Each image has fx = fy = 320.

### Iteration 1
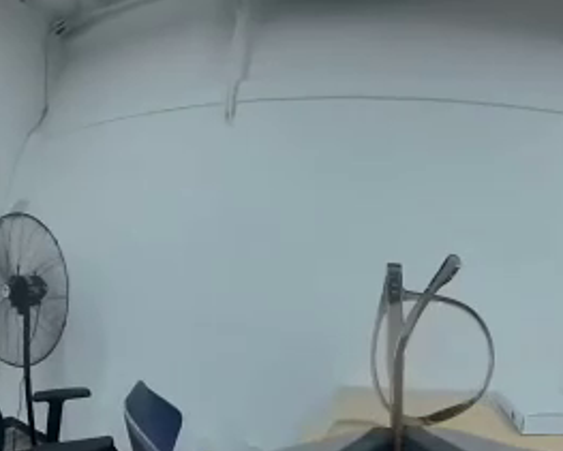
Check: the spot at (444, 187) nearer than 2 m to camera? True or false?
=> true
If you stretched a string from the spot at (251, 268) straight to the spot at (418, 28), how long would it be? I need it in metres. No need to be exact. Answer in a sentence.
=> The 3D distance between the spot at (251, 268) and the spot at (418, 28) comes to 1.6 m.

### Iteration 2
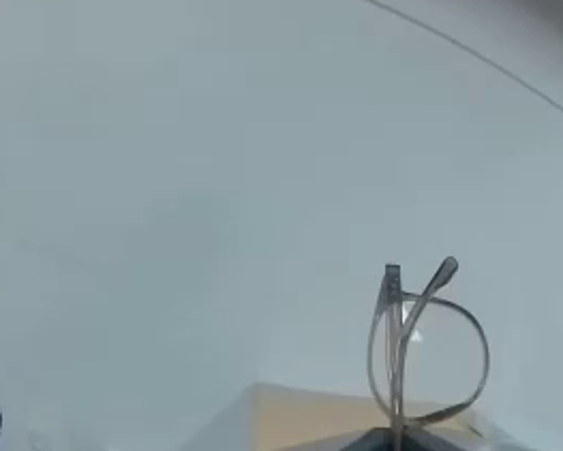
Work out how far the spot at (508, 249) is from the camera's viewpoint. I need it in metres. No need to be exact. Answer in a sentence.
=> The picture puts the spot at (508, 249) at a depth of 1.0 m.
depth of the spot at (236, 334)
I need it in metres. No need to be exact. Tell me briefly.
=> The spot at (236, 334) sits 0.9 m from the camera.
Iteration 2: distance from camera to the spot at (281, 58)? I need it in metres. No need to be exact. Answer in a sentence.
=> From where the picture was taken, the spot at (281, 58) is about 1.0 m away.
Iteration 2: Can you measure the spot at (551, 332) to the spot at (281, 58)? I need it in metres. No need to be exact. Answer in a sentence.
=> The spot at (281, 58) lies at a distance from the spot at (551, 332) of about 1.5 m.
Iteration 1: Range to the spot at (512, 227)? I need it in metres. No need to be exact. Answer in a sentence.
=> In camera coordinates, the spot at (512, 227) has a depth of 1.2 m.
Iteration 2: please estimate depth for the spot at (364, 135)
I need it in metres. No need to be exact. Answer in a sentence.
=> The distance between the lens and the spot at (364, 135) is 1.0 m.
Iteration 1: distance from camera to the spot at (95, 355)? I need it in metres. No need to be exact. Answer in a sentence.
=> Looking through the camera, the spot at (95, 355) is about 1.7 m away.
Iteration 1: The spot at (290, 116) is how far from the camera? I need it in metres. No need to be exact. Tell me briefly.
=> The depth of the spot at (290, 116) is 1.6 m.
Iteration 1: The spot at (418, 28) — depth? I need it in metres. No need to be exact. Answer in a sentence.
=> The distance from the camera to the spot at (418, 28) comes out to 1.6 m.
